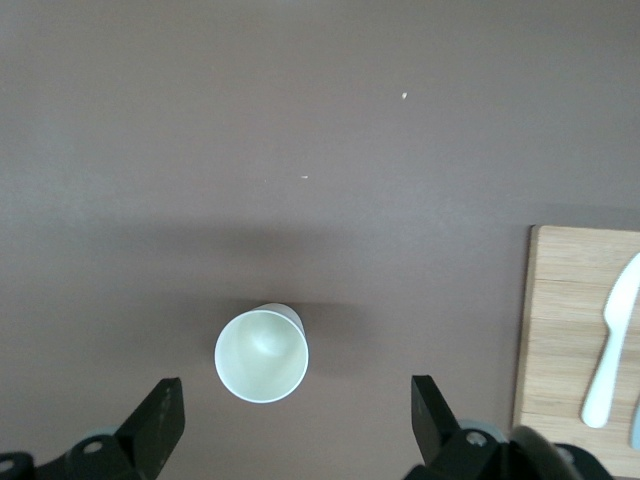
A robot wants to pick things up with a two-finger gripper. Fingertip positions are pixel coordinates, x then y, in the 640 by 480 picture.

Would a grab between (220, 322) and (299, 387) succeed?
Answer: Yes

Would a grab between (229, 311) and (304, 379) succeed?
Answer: Yes

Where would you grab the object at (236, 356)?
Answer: [[221, 322], [311, 373]]

